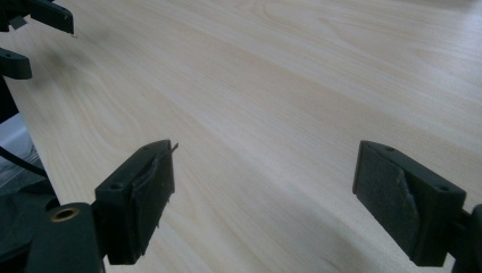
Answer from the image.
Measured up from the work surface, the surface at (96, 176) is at 0 mm.
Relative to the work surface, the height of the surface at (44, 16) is 50 mm.
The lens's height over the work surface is 134 mm.
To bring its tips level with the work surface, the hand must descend 39 mm.
